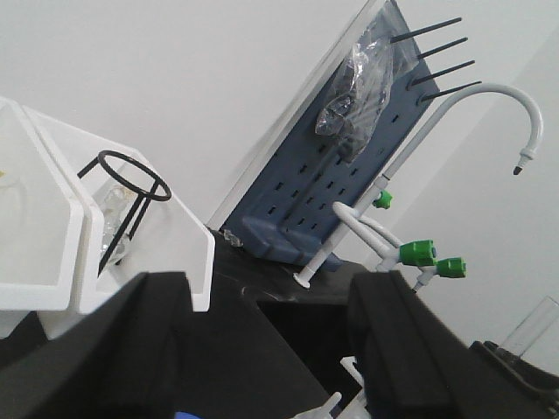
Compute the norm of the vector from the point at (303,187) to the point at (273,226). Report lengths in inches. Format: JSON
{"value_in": 4.2}
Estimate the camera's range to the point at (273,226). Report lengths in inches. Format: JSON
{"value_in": 36.9}
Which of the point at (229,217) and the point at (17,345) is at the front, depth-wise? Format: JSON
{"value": "point at (17,345)"}
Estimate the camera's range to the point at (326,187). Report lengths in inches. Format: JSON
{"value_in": 38.8}
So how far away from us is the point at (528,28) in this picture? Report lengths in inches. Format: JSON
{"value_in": 46.2}
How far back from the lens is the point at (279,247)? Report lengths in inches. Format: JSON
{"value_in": 33.6}
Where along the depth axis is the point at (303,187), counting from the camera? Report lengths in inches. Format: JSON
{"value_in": 36.5}
